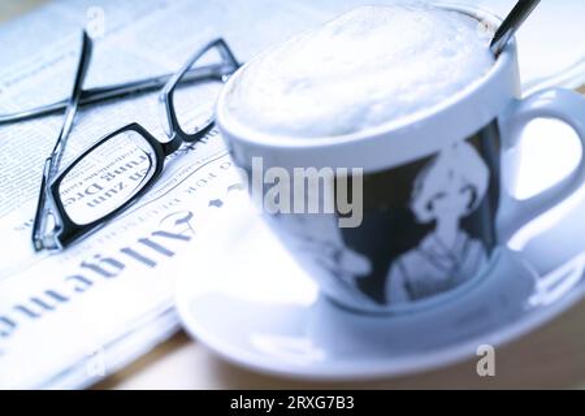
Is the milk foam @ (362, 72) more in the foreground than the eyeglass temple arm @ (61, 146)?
Yes
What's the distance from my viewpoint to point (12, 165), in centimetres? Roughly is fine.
54 centimetres
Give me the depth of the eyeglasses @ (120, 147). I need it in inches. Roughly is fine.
21 inches
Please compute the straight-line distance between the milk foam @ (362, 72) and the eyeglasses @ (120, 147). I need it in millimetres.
187 millimetres
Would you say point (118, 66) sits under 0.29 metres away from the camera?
No
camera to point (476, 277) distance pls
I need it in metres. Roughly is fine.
0.39 metres
